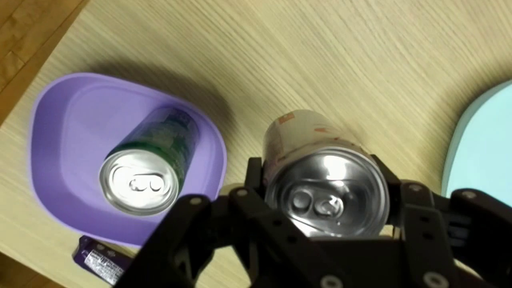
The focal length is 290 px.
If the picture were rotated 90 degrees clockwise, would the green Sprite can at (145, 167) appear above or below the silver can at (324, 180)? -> Above
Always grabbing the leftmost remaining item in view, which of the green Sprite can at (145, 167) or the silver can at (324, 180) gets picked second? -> The silver can
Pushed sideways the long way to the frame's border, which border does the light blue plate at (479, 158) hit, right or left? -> Left
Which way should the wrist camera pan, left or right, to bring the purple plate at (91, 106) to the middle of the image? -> Left
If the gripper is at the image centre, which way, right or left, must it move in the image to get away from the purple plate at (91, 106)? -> Right
